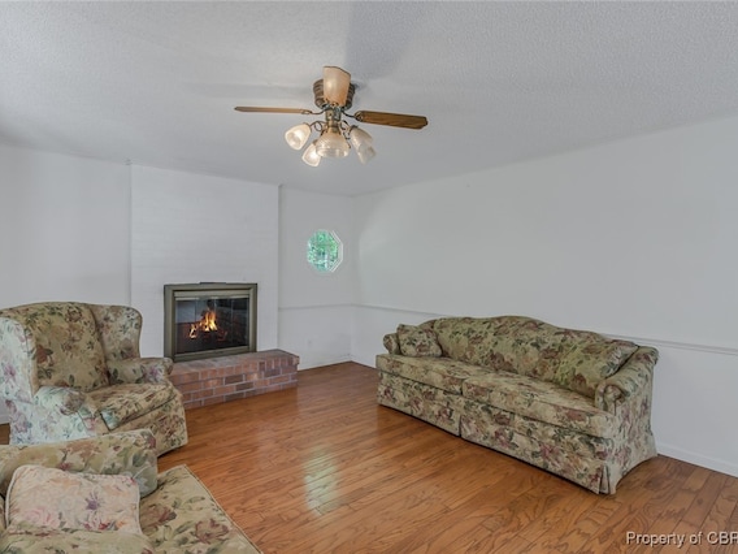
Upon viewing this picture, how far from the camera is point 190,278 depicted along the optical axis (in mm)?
4216

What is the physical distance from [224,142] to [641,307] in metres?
3.66

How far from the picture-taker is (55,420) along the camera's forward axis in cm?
229

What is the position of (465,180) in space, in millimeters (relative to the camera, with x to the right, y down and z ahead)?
(1072, -1080, 4293)

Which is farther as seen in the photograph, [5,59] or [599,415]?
[599,415]

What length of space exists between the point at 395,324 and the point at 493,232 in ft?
5.89

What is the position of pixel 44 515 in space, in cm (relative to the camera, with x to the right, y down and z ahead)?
(-93, 68, 104)

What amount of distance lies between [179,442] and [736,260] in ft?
13.8

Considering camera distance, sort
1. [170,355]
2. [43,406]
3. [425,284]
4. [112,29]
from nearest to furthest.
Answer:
[112,29] → [43,406] → [170,355] → [425,284]

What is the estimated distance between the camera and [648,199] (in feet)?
10.1

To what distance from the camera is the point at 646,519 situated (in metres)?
2.21

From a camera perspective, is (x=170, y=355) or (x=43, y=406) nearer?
(x=43, y=406)

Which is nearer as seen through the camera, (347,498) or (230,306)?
(347,498)

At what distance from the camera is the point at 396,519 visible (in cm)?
214

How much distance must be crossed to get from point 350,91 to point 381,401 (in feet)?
9.53

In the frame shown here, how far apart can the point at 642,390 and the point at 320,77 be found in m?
2.97

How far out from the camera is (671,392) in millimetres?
2970

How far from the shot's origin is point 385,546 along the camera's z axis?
192cm

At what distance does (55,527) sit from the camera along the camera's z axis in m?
1.02

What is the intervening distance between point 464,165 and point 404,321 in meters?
2.06

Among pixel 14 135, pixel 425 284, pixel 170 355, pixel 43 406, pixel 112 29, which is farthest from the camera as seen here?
pixel 425 284

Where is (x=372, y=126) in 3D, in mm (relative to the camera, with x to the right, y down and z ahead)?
(19, -1139, 2884)

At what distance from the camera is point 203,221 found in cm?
430
